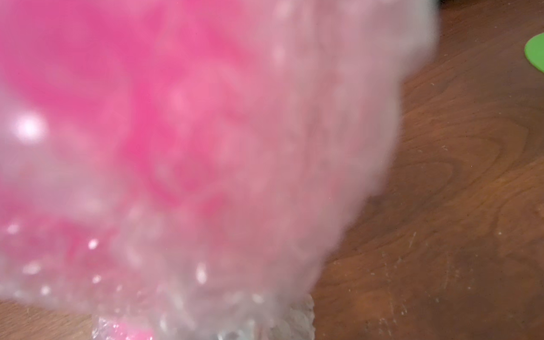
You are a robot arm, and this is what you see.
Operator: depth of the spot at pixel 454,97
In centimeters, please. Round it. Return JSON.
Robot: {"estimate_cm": 22}
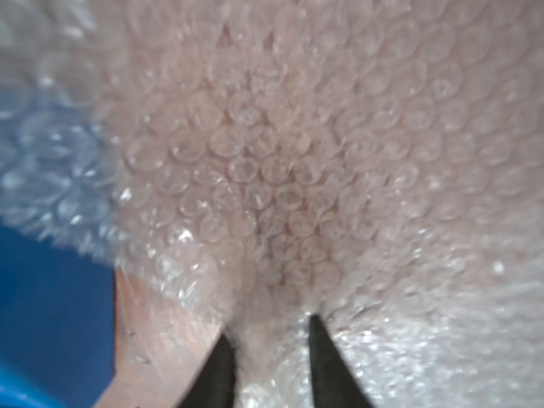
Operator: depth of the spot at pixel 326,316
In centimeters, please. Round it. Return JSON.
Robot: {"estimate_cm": 9}
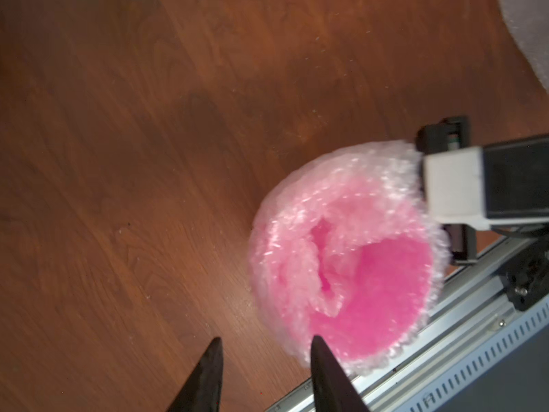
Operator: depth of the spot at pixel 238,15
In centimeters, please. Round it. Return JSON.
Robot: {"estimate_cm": 25}
